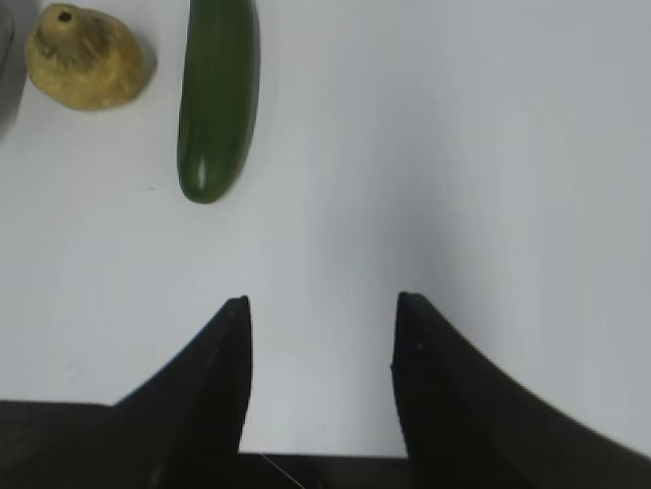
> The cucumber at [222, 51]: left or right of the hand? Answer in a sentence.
With the gripper as reference, the cucumber at [222, 51] sits to the left.
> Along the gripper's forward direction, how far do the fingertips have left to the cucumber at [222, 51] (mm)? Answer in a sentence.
Along the tool axis, the cucumber at [222, 51] sits beyond the tool tip by 259mm.
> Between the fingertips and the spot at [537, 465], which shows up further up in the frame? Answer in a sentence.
The fingertips are further up in the frame.
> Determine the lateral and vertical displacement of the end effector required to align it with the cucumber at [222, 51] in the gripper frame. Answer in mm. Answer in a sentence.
The alignment correction needed for the cucumber at [222, 51] in the tool frame is 63mm left and 40mm up.
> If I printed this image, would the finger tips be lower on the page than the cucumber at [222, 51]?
Yes.
